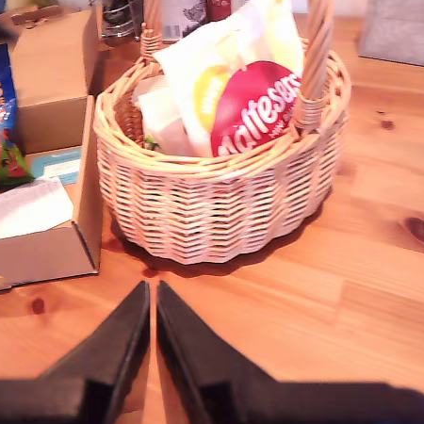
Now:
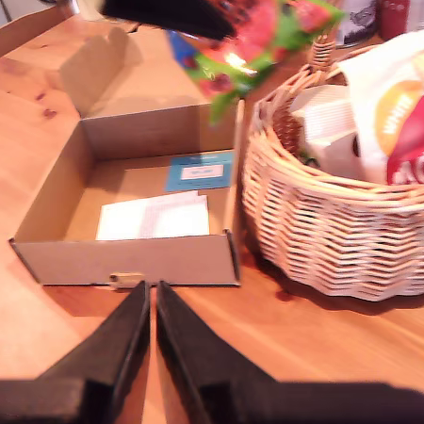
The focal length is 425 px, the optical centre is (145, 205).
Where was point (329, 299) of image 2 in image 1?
[187, 267]
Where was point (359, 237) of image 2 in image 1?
[197, 207]
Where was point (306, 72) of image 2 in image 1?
[141, 64]
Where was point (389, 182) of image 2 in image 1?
[215, 155]
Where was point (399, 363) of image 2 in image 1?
[248, 311]
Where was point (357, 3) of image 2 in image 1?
[189, 0]
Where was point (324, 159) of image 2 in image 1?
[163, 142]
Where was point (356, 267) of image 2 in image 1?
[201, 234]
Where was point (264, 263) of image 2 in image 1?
[129, 245]
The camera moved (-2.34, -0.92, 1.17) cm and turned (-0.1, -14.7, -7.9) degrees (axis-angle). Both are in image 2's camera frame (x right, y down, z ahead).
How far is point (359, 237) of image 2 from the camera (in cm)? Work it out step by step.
In image 1: (197, 207)
Lens distortion: small
Without the rotation = (197, 207) rotated by (0.1, 14.7, 7.9) degrees = (313, 222)
Disparity in x = 313 - 359 = -46 px
Pixels from centre = 313 - 145 = 168 px
Depth = (focal length · move right - pixels from centre · move ahead) / disparity = (425 · (-2.34) - 168 · 1.17) / (-46) = (-994.5 - 196.56) / (-46) = -1191.06 / (-46) = 25.9 cm
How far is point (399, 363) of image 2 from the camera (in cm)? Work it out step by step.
In image 1: (248, 311)
Lens distortion: small
Without the rotation = (248, 311) rotated by (0.1, 14.7, 7.9) degrees = (356, 343)
Disparity in x = 356 - 399 = -43 px
Pixels from centre = 356 - 145 = 211 px
Depth = (focal length · move right - pixels from centre · move ahead) / disparity = (425 · (-2.34) - 211 · 1.17) / (-43) = (-994.5 - 246.87) / (-43) = -1241.37 / (-43) = 28.9 cm
